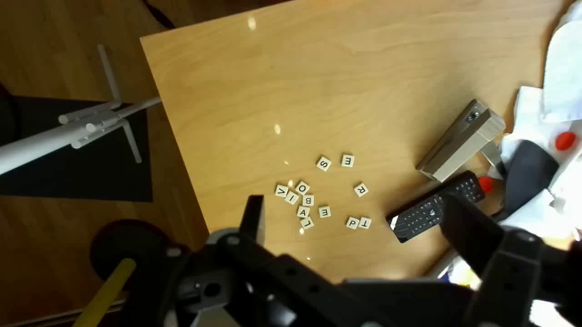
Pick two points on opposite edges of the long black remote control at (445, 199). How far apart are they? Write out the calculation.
Real size ~ 15.3 cm
Opposite edges: (392, 230), (478, 182)
Size in pixels = sqrt((478 - 392)**2 + (230 - 182)**2) = 98 px
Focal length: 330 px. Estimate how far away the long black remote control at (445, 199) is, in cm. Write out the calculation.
Depth = focal length * real size / size in pixels = 330 * 15.3 / 98 = 51.5 cm
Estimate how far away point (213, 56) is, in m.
0.484
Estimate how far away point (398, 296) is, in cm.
9.0
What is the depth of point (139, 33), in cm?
119.6
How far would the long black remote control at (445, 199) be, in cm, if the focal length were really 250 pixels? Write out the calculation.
Depth = focal length * real size / size in pixels = 250 * 15.3 / 98 = 39.0 cm
